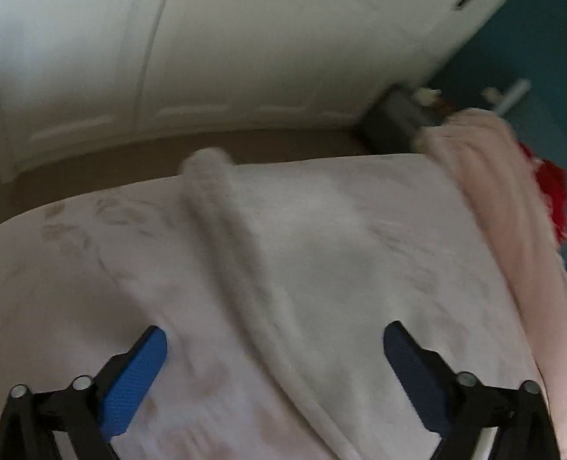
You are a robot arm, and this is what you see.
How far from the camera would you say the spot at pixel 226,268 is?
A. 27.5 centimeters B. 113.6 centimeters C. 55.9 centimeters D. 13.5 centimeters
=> D. 13.5 centimeters
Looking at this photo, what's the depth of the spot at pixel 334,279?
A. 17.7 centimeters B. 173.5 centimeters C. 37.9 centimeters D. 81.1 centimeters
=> A. 17.7 centimeters
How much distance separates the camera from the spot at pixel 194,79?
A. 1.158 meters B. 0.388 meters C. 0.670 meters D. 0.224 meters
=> C. 0.670 meters
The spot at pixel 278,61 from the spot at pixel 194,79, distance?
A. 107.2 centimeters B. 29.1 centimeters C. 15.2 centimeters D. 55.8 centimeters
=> B. 29.1 centimeters
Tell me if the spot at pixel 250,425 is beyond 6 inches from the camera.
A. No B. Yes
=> A. No
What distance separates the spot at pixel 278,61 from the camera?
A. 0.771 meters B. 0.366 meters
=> A. 0.771 meters
